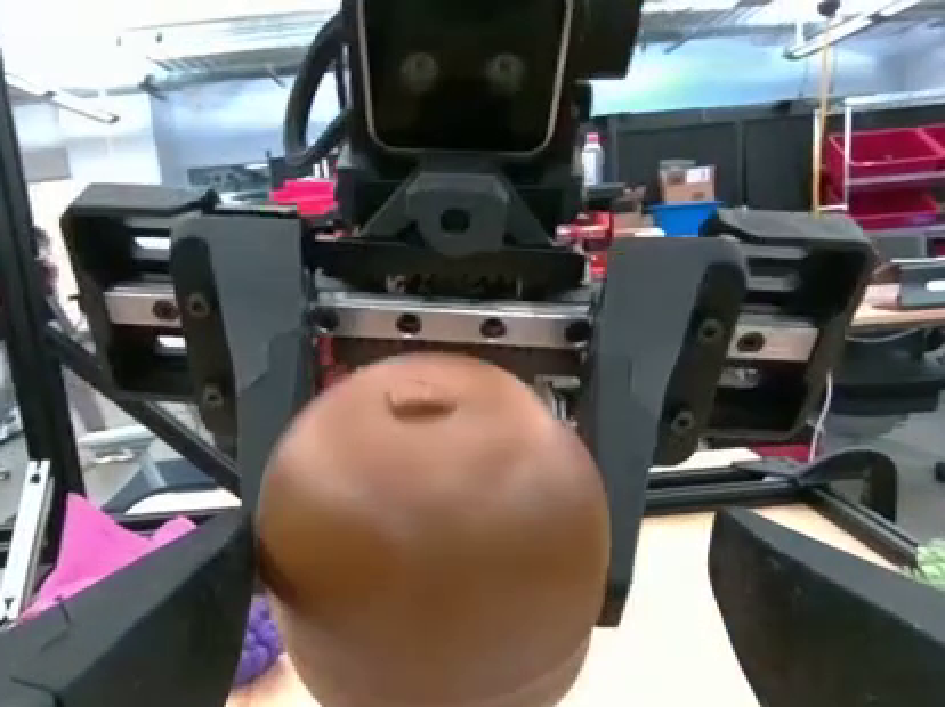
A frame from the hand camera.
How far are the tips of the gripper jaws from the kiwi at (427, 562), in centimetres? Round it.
2cm
